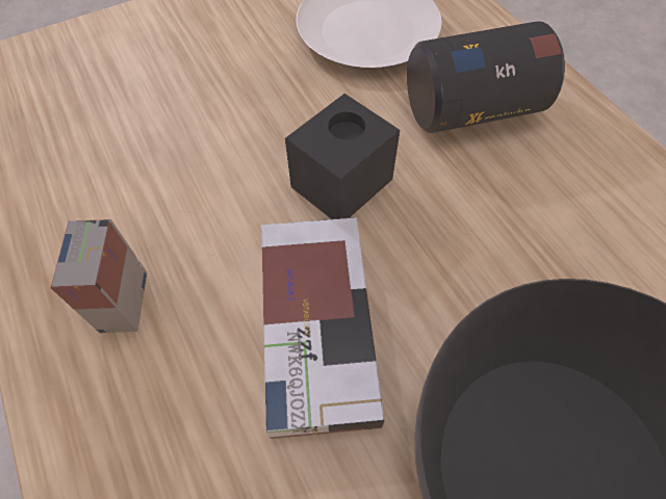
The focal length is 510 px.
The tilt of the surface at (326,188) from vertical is 0°.
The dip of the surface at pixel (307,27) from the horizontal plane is 28°.
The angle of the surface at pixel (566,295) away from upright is 5°.
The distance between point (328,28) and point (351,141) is 21 cm.
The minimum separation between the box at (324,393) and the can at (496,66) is 11 cm.
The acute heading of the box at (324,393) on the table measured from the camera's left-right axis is 85°.
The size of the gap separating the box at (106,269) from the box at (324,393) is 9 cm.
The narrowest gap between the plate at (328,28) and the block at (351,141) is 8 cm.
